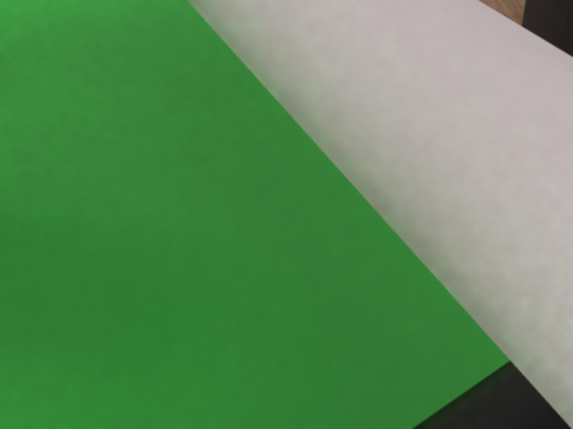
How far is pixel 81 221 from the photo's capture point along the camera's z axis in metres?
0.559

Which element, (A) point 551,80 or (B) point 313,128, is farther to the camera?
(B) point 313,128

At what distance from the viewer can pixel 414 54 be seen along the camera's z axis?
0.212 m

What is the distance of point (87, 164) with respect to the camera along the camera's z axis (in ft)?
1.992

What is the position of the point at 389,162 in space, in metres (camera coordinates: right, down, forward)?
(0.024, -0.012, 0.207)

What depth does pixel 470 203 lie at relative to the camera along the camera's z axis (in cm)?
18.1

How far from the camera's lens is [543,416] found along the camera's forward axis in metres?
0.205

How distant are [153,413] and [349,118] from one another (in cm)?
26.0

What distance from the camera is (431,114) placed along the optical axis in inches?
7.77

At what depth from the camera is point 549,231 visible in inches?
6.43

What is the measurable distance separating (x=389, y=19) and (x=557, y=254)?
8.9 centimetres

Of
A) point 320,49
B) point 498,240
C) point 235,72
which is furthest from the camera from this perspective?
point 235,72

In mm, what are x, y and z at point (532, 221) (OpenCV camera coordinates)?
(46, 1, 167)

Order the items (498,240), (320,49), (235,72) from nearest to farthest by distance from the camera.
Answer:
(498,240)
(320,49)
(235,72)

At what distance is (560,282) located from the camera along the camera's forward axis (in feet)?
0.519

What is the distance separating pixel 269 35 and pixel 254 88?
1.363 ft

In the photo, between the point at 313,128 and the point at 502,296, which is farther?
the point at 313,128

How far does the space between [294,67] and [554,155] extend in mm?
99

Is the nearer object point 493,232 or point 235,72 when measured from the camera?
point 493,232

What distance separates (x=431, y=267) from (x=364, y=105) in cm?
4.3

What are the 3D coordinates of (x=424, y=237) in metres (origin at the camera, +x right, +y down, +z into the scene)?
(0.030, 0.005, 0.197)

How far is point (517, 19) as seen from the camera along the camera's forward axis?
265.9cm
